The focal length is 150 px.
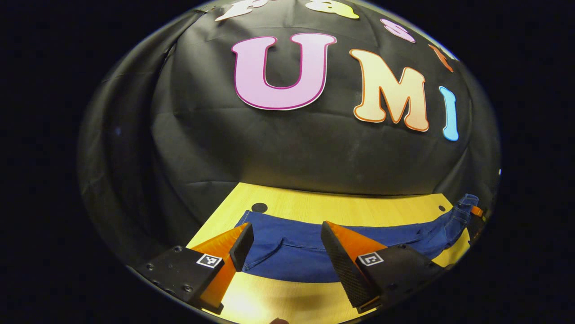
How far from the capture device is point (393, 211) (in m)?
0.404

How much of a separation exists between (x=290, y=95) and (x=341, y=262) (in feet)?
1.326

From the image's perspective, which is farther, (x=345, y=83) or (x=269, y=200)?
(x=269, y=200)

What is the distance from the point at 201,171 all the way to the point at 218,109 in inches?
12.76

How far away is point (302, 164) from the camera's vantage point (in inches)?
18.41

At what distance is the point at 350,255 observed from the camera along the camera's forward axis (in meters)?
0.073

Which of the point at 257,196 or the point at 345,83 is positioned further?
the point at 257,196

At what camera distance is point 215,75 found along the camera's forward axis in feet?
1.111

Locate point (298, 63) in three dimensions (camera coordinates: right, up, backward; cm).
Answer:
(2.9, 31.2, -29.9)

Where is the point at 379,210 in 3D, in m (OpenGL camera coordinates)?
(0.338, -0.192, -0.422)

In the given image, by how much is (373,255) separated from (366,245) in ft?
0.076

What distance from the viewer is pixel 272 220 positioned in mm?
399

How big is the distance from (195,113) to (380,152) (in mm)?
664

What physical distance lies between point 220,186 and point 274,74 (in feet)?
1.776

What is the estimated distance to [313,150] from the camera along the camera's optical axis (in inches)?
17.07

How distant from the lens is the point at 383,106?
1.077 feet

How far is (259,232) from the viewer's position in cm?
35.2

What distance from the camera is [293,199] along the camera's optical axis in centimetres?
50.7

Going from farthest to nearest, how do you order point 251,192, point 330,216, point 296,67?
point 251,192 > point 330,216 > point 296,67

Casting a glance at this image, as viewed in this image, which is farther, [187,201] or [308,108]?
[187,201]

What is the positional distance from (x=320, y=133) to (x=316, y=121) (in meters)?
0.041

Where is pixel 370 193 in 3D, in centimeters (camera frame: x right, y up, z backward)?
(32.7, -13.0, -48.9)

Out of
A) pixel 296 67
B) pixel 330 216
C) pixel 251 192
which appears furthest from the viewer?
pixel 251 192
